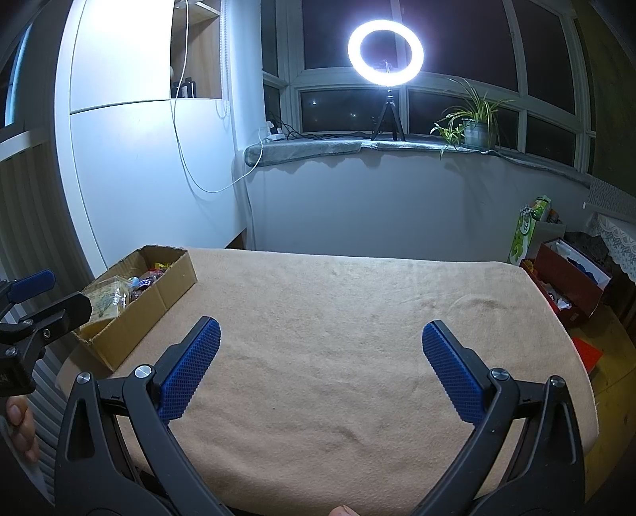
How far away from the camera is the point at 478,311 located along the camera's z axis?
0.31 metres

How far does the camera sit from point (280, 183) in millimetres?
864

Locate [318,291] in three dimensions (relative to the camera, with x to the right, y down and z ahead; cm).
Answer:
(-0.1, 6.4, 39.2)

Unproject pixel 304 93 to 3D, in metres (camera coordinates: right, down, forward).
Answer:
(-0.097, -1.027, 1.350)

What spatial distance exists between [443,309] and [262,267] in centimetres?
32.9

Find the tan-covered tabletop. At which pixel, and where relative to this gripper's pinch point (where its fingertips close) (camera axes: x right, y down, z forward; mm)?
(357, 309), offset (56, 48, 221)

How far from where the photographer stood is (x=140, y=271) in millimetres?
436

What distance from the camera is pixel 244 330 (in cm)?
32.0

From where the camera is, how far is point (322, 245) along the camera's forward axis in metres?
0.94

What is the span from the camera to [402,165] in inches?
29.54

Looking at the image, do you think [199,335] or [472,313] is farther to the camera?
[472,313]

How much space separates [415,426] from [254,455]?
0.16m

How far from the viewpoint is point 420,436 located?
0.17 meters

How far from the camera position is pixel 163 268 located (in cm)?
39.4

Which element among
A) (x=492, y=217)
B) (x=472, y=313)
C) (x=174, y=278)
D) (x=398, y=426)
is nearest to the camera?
(x=398, y=426)

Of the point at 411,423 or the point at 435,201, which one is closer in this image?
the point at 411,423

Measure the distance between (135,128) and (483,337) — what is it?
765mm

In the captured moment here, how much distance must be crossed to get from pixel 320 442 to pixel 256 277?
31.0 centimetres
